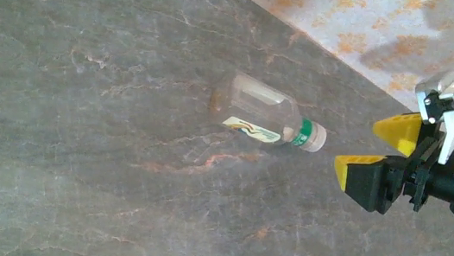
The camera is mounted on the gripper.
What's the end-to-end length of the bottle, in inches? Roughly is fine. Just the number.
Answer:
7
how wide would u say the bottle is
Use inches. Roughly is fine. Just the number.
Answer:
3
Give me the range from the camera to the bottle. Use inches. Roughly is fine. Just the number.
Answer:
16
